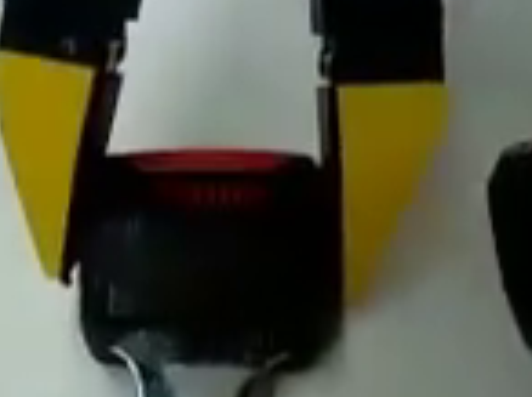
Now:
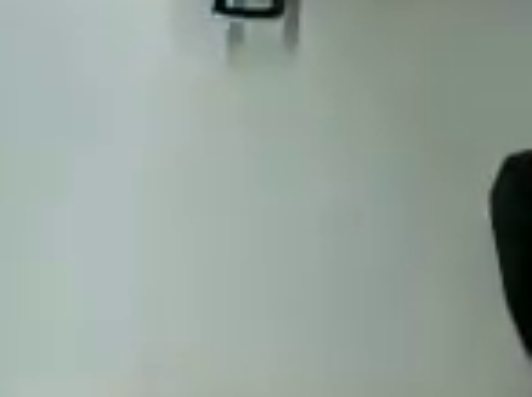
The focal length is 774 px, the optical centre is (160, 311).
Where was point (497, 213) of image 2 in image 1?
[495, 205]
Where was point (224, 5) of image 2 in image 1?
moved
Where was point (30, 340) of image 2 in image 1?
[25, 340]
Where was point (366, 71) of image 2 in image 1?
hidden
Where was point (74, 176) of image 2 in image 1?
hidden
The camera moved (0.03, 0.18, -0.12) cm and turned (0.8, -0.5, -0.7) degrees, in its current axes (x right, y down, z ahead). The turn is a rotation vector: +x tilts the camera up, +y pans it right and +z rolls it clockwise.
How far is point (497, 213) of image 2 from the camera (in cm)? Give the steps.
In image 1: (495, 205)
Lens distortion: too large to triangulate
Depth by eye: about 16.5 cm
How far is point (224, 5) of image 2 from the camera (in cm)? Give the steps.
In image 1: it moved, so can't triangulate
Depth by eye: about 23.9 cm
